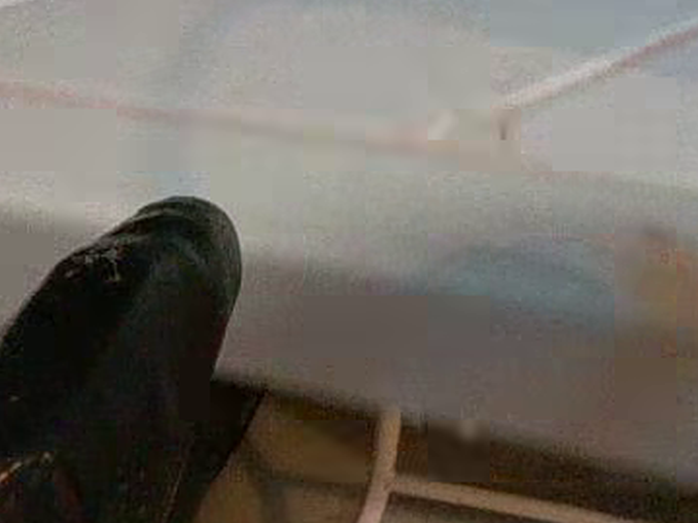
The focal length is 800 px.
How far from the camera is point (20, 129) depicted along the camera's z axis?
0.176 metres

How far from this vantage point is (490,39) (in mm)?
191

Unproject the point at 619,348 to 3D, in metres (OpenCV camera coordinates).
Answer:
(0.044, 0.014, 0.127)

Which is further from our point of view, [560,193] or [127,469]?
[560,193]

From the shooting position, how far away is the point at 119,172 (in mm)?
163

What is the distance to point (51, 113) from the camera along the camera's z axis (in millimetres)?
179

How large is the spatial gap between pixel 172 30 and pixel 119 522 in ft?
0.507

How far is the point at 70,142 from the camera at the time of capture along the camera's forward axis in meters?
0.171

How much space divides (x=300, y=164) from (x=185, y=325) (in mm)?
77

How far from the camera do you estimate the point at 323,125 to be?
0.553 feet

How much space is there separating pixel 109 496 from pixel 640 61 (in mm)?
156

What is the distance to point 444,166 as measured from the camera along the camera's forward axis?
0.156 m

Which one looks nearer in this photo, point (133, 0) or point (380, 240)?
point (380, 240)

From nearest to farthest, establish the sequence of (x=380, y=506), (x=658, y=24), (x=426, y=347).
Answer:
(x=426, y=347)
(x=658, y=24)
(x=380, y=506)

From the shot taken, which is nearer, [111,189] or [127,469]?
[127,469]

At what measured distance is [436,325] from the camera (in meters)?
0.137

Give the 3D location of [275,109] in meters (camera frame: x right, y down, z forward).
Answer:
(-0.016, -0.033, 0.174)

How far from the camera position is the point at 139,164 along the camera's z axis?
0.164 meters

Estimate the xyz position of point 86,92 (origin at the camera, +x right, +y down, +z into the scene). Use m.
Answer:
(-0.059, -0.039, 0.185)

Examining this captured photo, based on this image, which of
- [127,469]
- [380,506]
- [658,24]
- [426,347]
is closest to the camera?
[127,469]

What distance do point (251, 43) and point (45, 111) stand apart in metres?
0.049

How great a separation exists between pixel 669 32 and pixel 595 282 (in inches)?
3.70

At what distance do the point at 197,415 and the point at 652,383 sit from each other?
0.245 feet
